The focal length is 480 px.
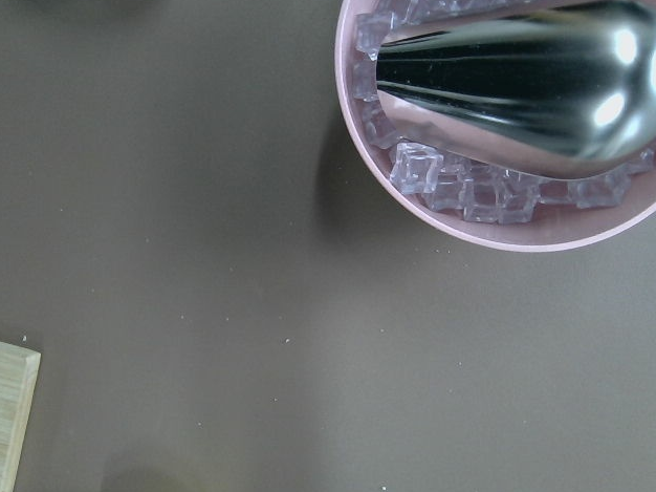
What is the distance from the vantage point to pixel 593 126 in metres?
0.234

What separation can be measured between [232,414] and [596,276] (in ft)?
0.917

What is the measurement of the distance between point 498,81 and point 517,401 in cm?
22.5

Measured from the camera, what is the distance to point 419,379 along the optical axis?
34.8 cm

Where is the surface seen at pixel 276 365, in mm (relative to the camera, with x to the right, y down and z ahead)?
(-38, 87, 352)

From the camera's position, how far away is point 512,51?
0.241m

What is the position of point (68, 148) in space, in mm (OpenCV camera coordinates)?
(-189, -71, 354)

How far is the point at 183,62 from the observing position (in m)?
0.350

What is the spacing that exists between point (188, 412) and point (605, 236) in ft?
0.968

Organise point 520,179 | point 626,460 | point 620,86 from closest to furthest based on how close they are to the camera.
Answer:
point 620,86 < point 520,179 < point 626,460

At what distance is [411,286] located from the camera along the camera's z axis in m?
0.347

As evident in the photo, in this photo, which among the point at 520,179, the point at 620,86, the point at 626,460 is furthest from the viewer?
the point at 626,460

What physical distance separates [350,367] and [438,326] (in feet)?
0.229

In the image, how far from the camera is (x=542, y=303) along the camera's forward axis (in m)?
0.344

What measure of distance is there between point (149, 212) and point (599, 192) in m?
0.295

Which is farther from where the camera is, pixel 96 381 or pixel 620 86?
pixel 96 381

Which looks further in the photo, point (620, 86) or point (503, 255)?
point (503, 255)

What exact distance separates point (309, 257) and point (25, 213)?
0.694 feet

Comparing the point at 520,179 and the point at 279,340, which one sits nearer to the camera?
the point at 520,179

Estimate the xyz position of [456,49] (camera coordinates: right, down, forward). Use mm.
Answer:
(66, -101, 249)

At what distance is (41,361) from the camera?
14.09 inches

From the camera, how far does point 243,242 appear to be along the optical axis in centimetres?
35.1

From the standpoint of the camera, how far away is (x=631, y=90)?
0.226 metres
